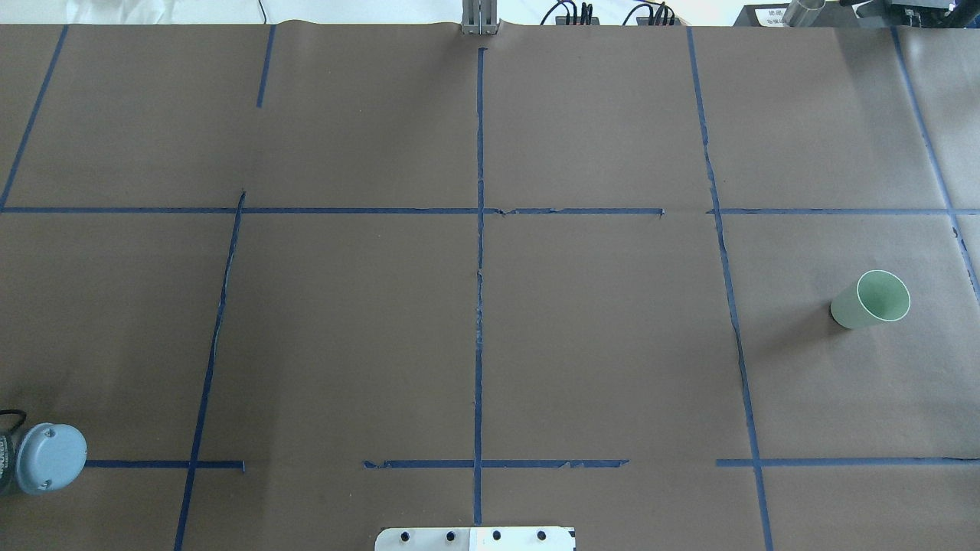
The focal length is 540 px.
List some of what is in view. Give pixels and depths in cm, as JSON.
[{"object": "green cup", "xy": [879, 295], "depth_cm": 80.6}]
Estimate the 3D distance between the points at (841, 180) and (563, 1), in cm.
64.4
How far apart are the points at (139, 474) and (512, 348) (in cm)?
54.9
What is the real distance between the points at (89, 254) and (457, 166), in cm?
61.1
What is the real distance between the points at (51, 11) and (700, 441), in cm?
155.1
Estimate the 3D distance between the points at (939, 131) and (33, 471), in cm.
144.0
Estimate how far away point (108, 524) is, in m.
0.721
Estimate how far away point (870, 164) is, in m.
0.936
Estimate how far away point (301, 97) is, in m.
0.976
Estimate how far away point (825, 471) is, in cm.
75.9
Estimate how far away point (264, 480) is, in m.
0.749
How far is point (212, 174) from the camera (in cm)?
92.3
